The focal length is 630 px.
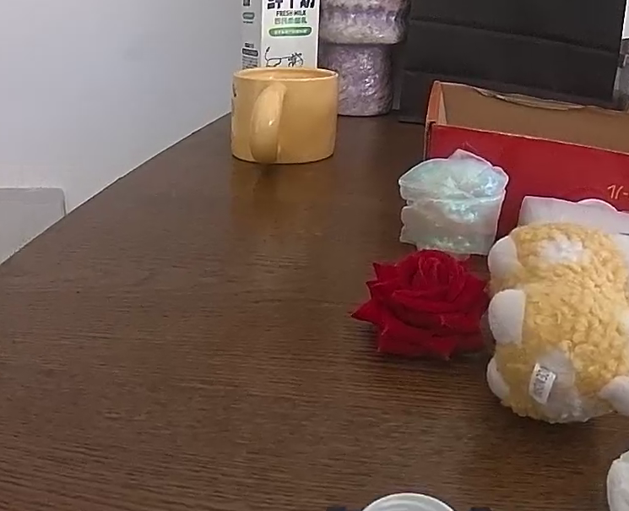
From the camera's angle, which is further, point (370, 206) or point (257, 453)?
point (370, 206)

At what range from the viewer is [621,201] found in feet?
1.212

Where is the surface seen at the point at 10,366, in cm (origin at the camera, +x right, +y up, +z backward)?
(-13.9, -4.4, -26.0)

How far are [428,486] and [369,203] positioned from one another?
285 mm

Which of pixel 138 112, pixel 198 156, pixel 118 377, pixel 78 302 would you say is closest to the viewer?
pixel 118 377

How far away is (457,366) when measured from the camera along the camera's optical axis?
0.262 metres

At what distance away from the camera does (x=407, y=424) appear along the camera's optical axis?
226 mm

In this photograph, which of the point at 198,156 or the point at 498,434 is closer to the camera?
the point at 498,434

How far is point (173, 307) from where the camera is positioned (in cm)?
30.9

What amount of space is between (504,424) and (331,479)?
72 mm

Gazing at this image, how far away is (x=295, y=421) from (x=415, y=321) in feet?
0.224

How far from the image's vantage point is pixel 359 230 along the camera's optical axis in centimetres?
40.8

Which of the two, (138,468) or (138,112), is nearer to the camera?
(138,468)

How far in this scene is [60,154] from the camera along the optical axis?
0.999 m

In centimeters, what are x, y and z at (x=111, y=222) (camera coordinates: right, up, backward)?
(-14.2, 2.6, -42.4)

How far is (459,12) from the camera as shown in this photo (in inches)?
27.68

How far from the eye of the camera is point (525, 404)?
0.214 metres

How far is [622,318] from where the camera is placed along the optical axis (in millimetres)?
208

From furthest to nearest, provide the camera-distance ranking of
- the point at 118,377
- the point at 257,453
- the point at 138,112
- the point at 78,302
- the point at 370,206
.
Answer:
the point at 138,112, the point at 370,206, the point at 78,302, the point at 118,377, the point at 257,453

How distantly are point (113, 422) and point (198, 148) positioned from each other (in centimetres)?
42.1

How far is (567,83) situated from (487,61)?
3.92 inches

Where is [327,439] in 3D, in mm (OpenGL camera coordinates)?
(4, -65, -218)
